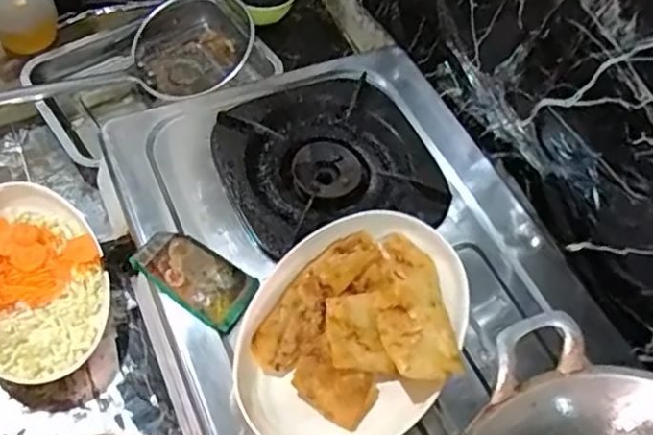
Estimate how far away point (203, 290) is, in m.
0.566
